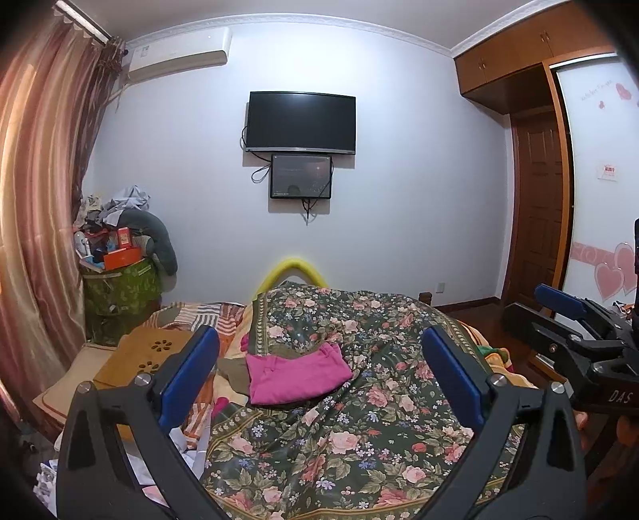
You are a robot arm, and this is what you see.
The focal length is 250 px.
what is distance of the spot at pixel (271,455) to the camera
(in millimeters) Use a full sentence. The range from the camera to the spot at pixel (271,455) is 362 millimeters.
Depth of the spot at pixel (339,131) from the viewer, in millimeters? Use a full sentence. The spot at pixel (339,131) has a depth from the camera of 1503 millimeters.
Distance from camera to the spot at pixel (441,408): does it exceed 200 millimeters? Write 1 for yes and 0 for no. 1
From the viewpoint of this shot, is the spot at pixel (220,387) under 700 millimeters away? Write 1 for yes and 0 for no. 1
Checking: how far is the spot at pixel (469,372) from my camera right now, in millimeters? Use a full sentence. The distance from the camera to the spot at pixel (469,372) is 81 millimeters.
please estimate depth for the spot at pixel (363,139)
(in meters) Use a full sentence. The camera sees the spot at pixel (363,139) at a depth of 1.606 meters.
